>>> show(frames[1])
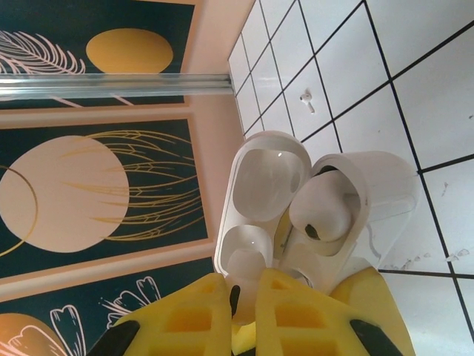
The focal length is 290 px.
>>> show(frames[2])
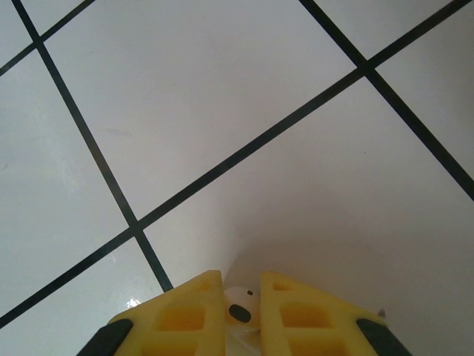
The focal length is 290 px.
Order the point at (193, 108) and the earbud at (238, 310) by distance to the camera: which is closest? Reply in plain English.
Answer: It's the earbud at (238, 310).
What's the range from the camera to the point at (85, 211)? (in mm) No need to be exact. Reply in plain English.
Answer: That's 115 millimeters.
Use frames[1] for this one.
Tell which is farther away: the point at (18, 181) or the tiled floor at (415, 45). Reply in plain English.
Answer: The point at (18, 181).
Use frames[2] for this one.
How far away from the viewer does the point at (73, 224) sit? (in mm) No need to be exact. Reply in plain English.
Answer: I'd say 115 millimeters.
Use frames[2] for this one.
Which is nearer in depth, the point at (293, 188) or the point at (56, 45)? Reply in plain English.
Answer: The point at (293, 188).
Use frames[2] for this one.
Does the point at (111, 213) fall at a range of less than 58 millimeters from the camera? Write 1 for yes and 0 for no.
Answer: 0
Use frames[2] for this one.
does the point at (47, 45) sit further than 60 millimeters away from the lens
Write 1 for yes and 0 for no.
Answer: 1
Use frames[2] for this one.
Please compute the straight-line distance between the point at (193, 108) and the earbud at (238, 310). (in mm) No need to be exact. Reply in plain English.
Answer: The distance is about 72 millimeters.
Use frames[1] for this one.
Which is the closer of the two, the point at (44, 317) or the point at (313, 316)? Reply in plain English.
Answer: The point at (313, 316), I think.
